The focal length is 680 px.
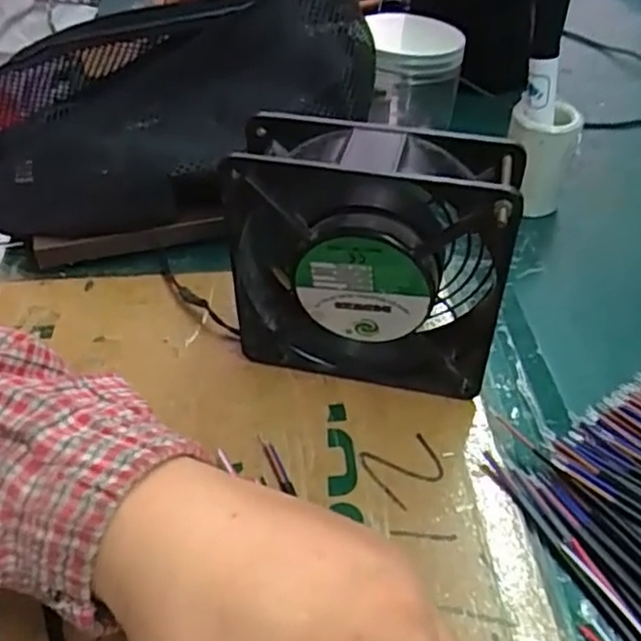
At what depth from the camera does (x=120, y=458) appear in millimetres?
203

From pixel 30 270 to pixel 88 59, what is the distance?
0.435 feet

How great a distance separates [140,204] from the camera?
1.289 feet

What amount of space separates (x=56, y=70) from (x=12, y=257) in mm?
115

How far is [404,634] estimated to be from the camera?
0.178 m

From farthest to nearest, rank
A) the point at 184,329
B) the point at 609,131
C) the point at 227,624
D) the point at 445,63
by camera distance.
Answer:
the point at 609,131, the point at 445,63, the point at 184,329, the point at 227,624

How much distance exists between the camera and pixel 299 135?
292mm

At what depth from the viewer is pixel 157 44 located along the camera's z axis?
1.342 ft

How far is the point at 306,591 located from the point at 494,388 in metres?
0.189

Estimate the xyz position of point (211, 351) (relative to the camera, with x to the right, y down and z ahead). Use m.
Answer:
(-0.057, 0.016, 0.359)

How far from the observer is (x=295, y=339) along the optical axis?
34.0 cm

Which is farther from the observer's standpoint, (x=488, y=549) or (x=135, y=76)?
(x=135, y=76)

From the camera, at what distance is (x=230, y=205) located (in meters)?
0.404

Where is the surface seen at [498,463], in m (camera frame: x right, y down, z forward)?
(0.080, 0.064, 0.306)

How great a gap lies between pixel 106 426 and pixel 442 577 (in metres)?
0.147

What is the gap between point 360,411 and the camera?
33.0 centimetres

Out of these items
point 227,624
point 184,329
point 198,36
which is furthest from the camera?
point 198,36

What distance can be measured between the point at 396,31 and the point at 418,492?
37.5 centimetres

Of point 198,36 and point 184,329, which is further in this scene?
point 198,36

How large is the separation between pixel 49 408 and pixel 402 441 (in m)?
0.162

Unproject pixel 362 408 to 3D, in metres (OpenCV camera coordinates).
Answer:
(0.020, 0.043, 0.331)

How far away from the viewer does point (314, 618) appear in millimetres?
176

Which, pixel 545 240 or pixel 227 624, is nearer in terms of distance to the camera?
pixel 227 624
